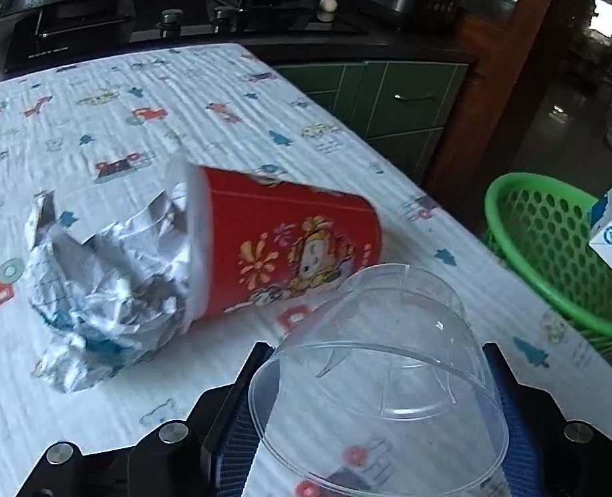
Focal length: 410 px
Give the depth of pixel column 585, row 105 relative to the camera. Tell me briefly. Pixel column 585, row 105 is at a depth of 3691 mm.
Can you see whether pixel column 131, row 407 or pixel column 208, row 46 is farther from the camera? Answer in a sentence. Looking at pixel column 131, row 407 and pixel column 208, row 46, the one further back is pixel column 208, row 46.
Give me the depth of pixel column 232, row 446. Answer in a sentence. By my estimate, pixel column 232, row 446 is 81 mm from the camera.
I'd like the distance from the camera to pixel column 503, row 16. Tell me briefly. The depth at pixel column 503, row 16 is 933 mm.
How far does pixel column 503, row 16 sit from pixel column 208, row 46? Answer in a sentence. Measured in 3D, the distance from pixel column 208, row 46 to pixel column 503, row 16 is 867 mm.
Find the distance between pixel column 305, row 392 and the camera. Answer in a sentence. Pixel column 305, row 392 has a depth from the camera of 126 mm.
